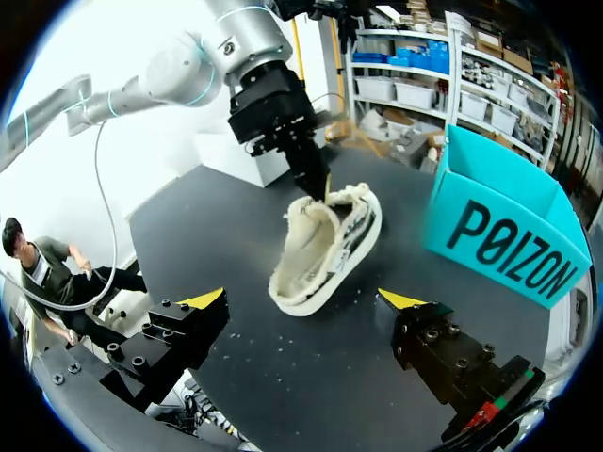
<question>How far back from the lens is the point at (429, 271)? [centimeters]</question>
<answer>~27.4 cm.</answer>
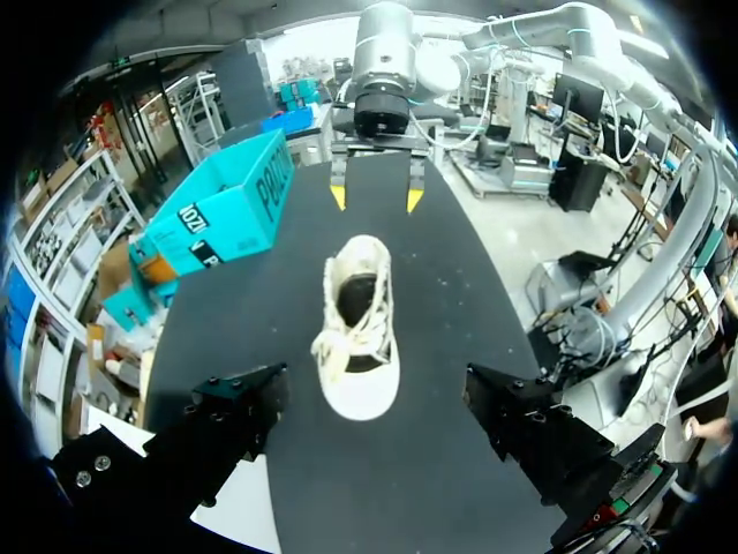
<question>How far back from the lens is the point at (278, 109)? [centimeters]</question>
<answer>~135.4 cm.</answer>
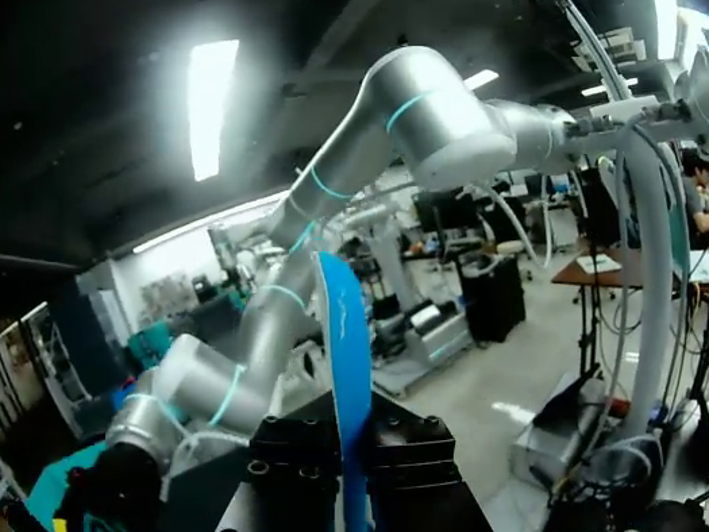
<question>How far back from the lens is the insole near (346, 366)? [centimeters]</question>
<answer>~8.9 cm.</answer>
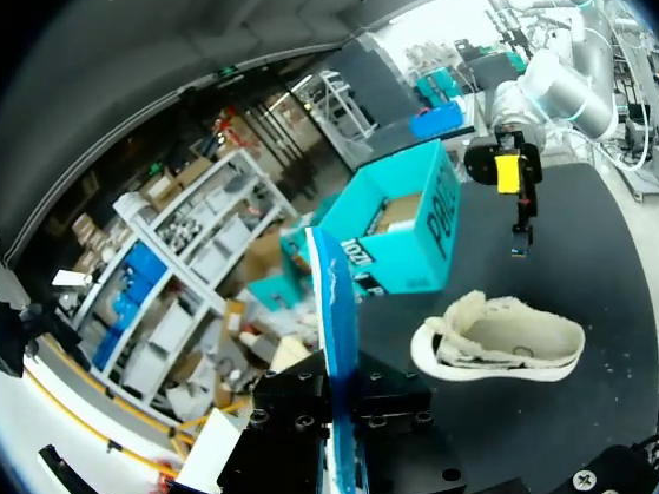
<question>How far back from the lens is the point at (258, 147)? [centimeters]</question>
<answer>~247.9 cm.</answer>
